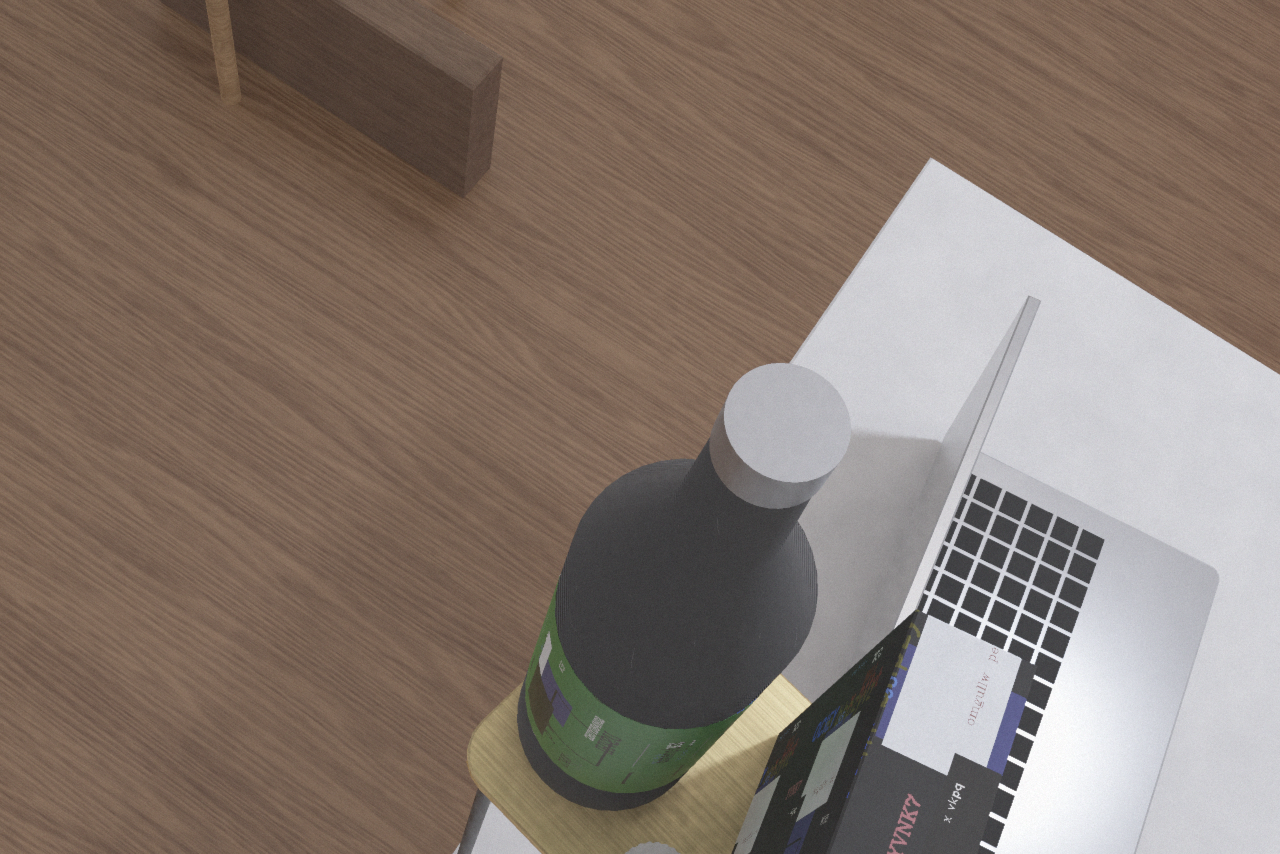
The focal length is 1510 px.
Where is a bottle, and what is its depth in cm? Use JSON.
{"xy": [682, 597], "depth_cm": 40.9}
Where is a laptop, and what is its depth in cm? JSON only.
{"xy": [1060, 616], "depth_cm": 98.8}
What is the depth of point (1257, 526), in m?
1.053
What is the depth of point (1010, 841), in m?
0.924
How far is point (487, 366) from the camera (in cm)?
205.2
